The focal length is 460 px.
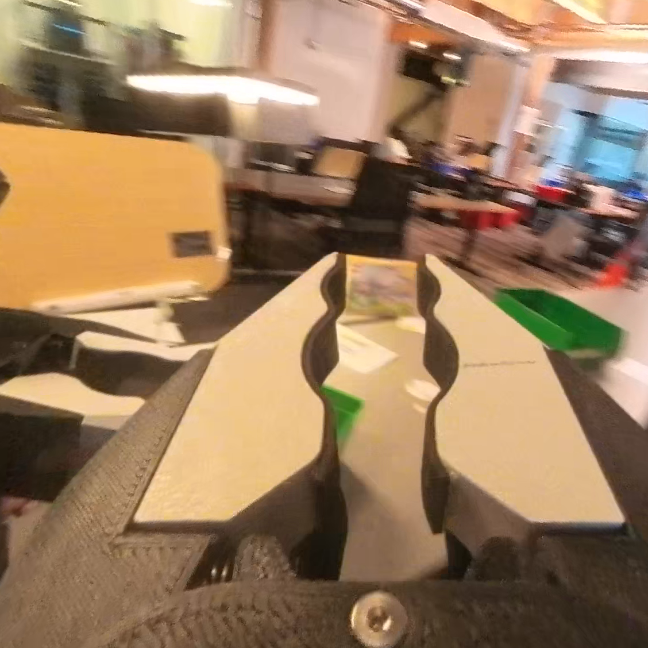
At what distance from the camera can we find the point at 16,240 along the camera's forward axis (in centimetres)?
61.8

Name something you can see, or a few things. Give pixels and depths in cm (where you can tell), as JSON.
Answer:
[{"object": "green bin", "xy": [343, 405]}, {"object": "tan board", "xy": [88, 220], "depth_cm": 66.8}, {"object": "yellow box", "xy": [380, 289], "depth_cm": 115.5}, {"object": "beige table", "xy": [386, 482], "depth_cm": 66.0}]

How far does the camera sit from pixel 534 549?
61mm

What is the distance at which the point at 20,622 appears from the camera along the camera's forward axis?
61mm

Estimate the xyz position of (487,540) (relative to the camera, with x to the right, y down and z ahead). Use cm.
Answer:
(2.5, 3.2, 6.8)

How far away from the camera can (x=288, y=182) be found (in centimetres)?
325.2

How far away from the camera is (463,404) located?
0.08 metres

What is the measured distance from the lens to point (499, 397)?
0.265 ft

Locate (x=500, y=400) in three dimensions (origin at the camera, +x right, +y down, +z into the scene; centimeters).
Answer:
(3.3, 1.3, 8.0)

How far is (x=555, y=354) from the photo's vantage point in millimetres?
89

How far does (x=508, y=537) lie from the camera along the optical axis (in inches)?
2.48
